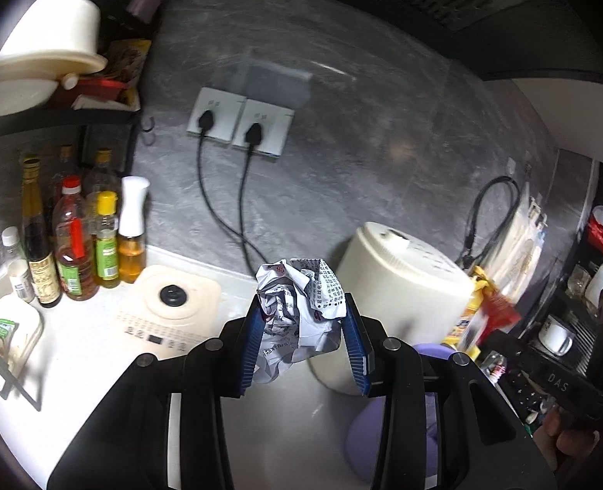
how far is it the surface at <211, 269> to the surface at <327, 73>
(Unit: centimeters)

44.4 cm

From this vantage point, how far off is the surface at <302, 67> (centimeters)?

33.2 cm

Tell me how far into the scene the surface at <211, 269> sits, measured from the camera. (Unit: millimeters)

473 mm

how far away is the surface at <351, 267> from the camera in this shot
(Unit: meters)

0.354 m

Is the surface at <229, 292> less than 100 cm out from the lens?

Yes

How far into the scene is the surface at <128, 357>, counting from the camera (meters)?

0.257 m

